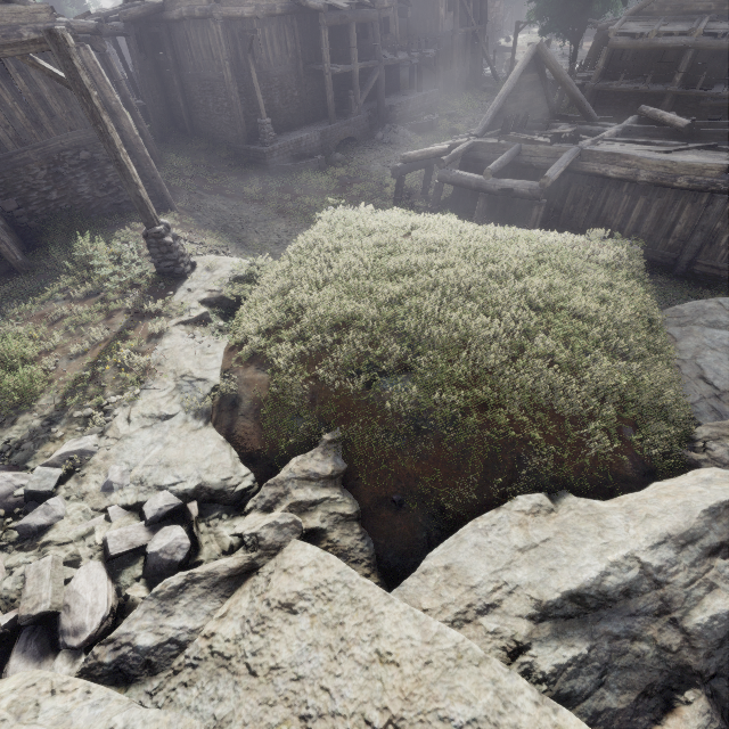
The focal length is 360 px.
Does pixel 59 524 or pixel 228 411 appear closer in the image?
pixel 59 524

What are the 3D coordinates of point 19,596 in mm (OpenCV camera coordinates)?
(-4084, 2747, 4320)

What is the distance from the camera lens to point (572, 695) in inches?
149

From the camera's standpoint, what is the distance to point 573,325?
6539 millimetres

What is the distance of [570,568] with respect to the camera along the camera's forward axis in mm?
4180

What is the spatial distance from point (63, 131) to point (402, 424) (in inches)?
558

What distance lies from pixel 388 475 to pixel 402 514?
0.59 metres

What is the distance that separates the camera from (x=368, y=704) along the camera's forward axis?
359 centimetres

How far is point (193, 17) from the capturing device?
713 inches

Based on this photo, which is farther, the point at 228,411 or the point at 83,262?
the point at 83,262

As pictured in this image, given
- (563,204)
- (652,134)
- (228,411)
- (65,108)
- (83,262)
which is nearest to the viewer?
(228,411)

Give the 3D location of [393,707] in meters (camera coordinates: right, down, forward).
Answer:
(0.28, 3.32, 3.52)

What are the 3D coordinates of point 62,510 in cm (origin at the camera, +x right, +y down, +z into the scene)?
(-416, 202, 502)

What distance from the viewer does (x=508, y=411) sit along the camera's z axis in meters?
5.69

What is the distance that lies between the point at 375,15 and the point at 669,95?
18797 mm

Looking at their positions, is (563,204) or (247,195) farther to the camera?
(247,195)

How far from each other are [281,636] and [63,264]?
36.9 feet

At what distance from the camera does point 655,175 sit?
12.6 meters

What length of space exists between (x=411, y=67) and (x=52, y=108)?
88.3 feet

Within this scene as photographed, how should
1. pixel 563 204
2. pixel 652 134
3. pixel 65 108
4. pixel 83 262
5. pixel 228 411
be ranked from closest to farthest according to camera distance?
1. pixel 228 411
2. pixel 83 262
3. pixel 65 108
4. pixel 563 204
5. pixel 652 134

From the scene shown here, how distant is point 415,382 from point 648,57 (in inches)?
1286

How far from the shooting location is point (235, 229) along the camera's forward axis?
16.1m

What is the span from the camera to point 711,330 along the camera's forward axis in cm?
953
